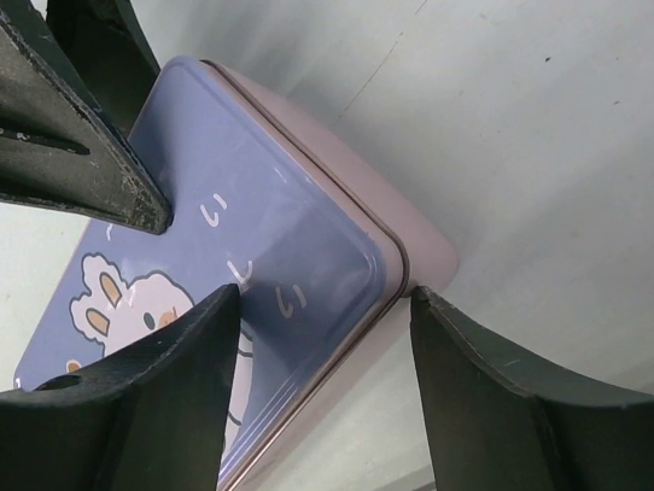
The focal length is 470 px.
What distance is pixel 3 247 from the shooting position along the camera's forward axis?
34.3 centimetres

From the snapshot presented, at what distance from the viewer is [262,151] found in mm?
143

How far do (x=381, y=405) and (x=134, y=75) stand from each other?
0.560 feet

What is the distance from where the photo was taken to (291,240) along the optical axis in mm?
138

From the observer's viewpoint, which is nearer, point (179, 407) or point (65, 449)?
point (65, 449)

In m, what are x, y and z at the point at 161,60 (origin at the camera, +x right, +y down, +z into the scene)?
(-0.093, -0.103, 0.262)

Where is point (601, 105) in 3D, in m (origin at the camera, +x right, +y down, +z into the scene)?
(0.090, -0.046, 0.153)

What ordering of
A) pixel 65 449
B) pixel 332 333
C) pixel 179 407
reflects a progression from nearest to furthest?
pixel 65 449 → pixel 179 407 → pixel 332 333

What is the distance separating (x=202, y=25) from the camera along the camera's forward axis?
0.25 metres

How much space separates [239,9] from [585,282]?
20.1cm

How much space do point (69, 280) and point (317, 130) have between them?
0.12 meters

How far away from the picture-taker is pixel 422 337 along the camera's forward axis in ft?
0.42

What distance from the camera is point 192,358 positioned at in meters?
0.10

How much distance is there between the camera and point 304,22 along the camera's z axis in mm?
214

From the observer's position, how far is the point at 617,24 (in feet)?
0.50

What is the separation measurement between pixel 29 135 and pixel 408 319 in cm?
13.9

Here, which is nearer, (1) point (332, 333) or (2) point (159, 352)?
(2) point (159, 352)

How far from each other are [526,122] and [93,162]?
0.15 m

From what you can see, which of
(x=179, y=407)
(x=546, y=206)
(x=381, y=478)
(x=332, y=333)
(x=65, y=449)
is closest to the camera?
(x=65, y=449)

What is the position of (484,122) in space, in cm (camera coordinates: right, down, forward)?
(5.8, -4.5, 17.2)

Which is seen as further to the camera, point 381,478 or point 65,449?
point 381,478

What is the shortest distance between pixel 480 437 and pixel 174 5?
0.27m

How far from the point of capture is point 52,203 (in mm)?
158
